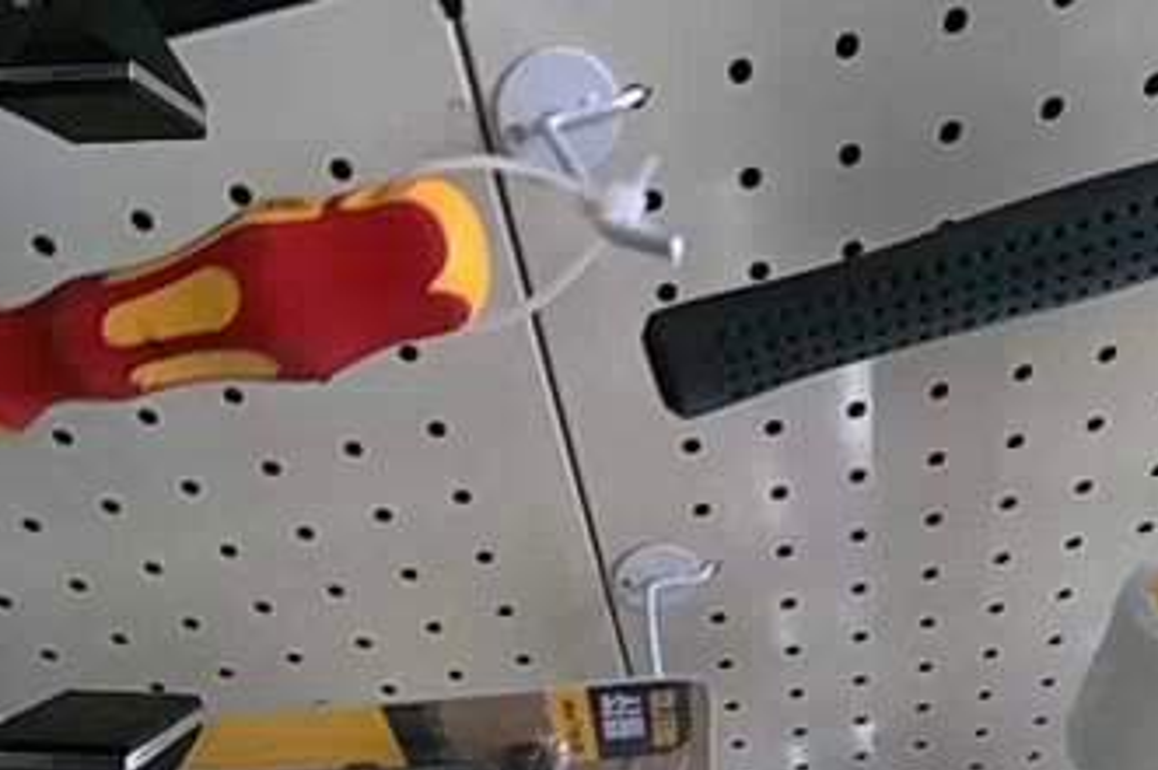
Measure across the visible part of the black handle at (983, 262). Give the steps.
Physical size ≈ 2.2 cm
Edge pixels: (970, 217), (1001, 321)
Size in the image = sqrt((1001 - 970)^2 + (321 - 217)^2) = 109 px
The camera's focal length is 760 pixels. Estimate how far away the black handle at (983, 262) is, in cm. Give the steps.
Distance = focal length * physical size / size in the image = 760 * 2.2 / 109 = 15.3 cm
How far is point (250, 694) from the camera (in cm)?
31.1
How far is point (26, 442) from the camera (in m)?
0.243
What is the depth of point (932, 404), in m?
0.265
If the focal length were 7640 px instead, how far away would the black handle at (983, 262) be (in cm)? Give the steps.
Distance = focal length * physical size / size in the image = 7640 * 2.2 / 109 = 154.2 cm
